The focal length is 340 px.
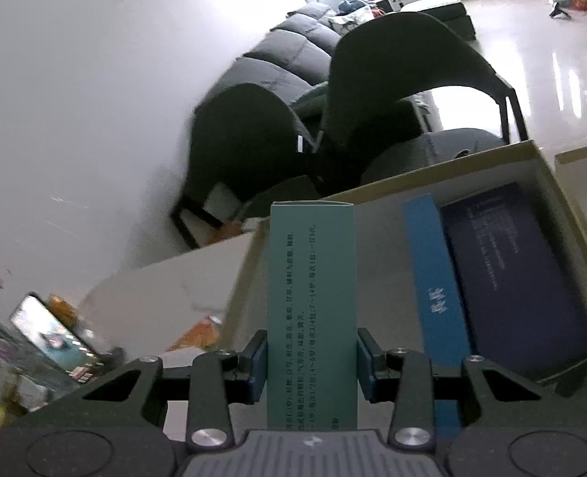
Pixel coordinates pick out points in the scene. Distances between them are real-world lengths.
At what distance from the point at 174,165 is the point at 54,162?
466mm

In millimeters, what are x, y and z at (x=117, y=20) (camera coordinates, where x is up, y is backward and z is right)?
(844, -1004, -688)

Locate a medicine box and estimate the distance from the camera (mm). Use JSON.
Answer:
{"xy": [312, 305], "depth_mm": 127}

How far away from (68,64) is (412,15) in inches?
40.23

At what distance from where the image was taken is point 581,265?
0.449 ft

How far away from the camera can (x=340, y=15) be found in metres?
2.563

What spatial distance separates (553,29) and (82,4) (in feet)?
10.496

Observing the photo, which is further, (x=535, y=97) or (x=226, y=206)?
(x=535, y=97)

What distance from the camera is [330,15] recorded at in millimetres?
2581

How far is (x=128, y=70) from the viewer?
104.1 cm

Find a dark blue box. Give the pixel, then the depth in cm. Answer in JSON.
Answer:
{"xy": [512, 282], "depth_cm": 17.4}

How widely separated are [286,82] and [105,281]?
125.5 cm

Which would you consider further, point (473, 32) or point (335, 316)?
point (473, 32)

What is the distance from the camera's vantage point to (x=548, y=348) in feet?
0.447

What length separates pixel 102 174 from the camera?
2.974 ft

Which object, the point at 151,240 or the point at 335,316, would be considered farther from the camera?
the point at 151,240

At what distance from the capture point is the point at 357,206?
0.276m

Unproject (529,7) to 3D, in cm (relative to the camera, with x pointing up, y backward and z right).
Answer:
(242.0, -229.9, 234.7)

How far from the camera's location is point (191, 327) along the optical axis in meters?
0.458
